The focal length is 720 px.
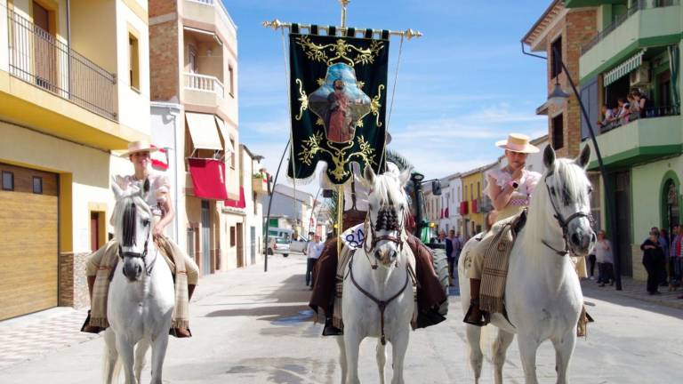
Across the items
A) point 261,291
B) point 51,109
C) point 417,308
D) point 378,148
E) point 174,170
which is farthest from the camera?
point 174,170

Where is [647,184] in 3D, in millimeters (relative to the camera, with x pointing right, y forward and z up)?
(10751, 25219, 265)

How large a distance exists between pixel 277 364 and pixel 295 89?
3.48 metres

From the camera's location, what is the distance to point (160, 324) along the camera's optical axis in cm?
637

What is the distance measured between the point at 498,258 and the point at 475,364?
152 cm

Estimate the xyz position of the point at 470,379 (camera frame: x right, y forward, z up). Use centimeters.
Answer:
(143, 795, -207)

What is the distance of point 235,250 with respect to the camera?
130ft

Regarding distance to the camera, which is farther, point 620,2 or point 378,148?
point 620,2

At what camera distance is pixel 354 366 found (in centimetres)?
600

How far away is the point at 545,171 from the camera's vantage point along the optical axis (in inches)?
216

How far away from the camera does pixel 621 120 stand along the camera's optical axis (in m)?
25.7

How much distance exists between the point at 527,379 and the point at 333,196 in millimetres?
6421

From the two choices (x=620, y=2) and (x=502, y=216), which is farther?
(x=620, y=2)

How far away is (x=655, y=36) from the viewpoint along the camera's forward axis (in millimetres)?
22875

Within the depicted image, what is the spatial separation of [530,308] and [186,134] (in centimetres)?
2434

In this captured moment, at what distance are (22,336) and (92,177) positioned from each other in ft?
20.4

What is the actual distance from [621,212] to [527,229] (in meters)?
24.5

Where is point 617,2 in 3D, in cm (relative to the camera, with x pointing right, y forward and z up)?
(1103, 2872, 759)

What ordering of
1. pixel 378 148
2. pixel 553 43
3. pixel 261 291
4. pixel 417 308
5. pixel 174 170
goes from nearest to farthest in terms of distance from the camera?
pixel 417 308 → pixel 378 148 → pixel 261 291 → pixel 174 170 → pixel 553 43

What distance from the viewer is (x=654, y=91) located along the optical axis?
81.5 ft

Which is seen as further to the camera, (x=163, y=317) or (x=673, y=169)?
(x=673, y=169)

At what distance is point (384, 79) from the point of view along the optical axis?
877cm

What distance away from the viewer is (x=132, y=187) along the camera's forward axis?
6.31 metres
